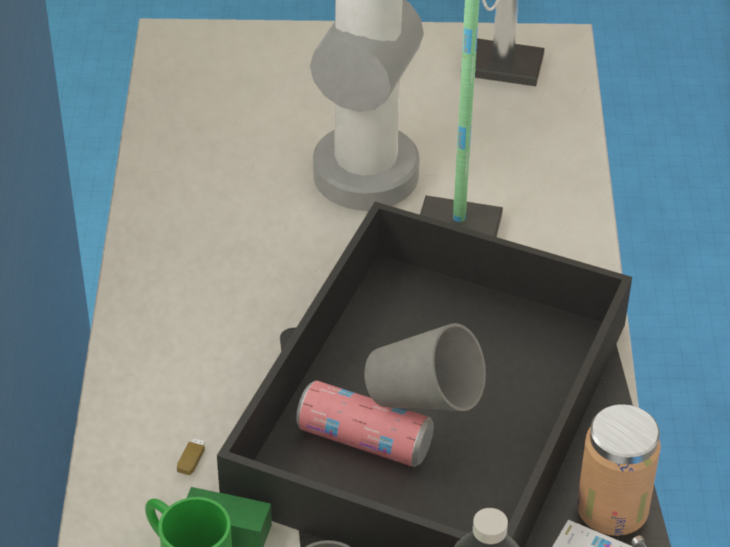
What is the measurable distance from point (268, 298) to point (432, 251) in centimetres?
19.1

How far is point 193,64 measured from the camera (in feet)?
7.898

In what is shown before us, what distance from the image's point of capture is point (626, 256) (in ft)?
10.656

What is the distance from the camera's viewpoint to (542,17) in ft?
12.220

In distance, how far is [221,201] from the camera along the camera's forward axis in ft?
7.303

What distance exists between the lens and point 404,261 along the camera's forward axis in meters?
2.149

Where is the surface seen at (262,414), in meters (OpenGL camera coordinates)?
(-0.104, -0.143, -1.926)

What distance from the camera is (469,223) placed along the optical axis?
2.181 m

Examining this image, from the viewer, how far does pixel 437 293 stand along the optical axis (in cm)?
211.5

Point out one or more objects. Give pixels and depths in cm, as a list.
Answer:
- cup (414, 372): 185.3 cm
- plug (190, 456): 193.9 cm

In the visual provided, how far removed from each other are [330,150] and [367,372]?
0.417 m

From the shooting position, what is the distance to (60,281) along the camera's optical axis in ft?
8.605

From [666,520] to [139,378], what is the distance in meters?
1.105

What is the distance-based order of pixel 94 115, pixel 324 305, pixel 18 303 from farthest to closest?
pixel 94 115 > pixel 18 303 > pixel 324 305

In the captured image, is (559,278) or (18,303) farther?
(18,303)

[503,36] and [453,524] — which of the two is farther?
[503,36]

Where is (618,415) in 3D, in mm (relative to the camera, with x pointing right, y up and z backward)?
(244, -137, -1828)

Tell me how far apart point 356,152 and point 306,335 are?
0.949ft
